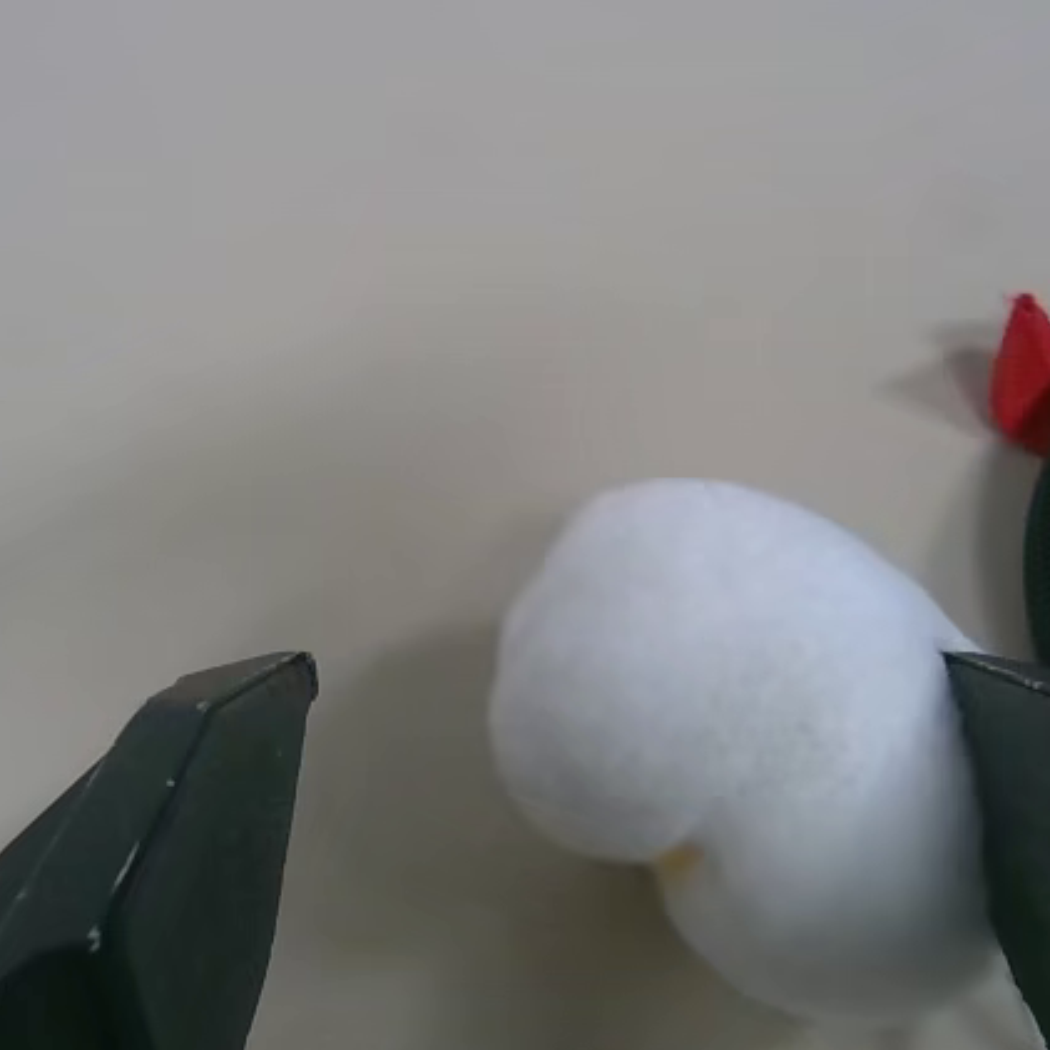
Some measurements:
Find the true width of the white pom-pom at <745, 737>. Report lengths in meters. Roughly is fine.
Around 0.05 m across.

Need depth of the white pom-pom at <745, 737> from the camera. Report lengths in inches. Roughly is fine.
Somewhere near 4 in.

